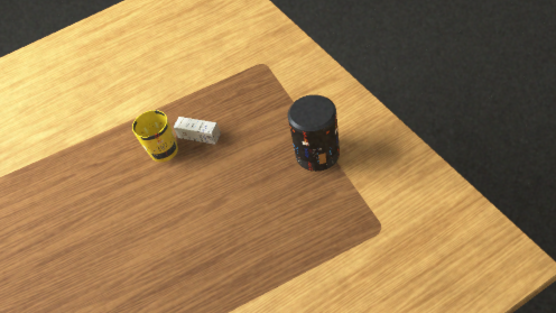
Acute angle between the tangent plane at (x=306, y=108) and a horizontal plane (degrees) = 0
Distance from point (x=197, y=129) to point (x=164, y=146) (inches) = 2.6
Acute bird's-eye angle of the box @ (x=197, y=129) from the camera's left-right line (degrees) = 18
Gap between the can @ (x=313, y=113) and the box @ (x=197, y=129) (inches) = 5.7
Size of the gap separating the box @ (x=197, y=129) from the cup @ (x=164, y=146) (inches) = 0.3
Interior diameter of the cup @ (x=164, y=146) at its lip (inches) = 2.2
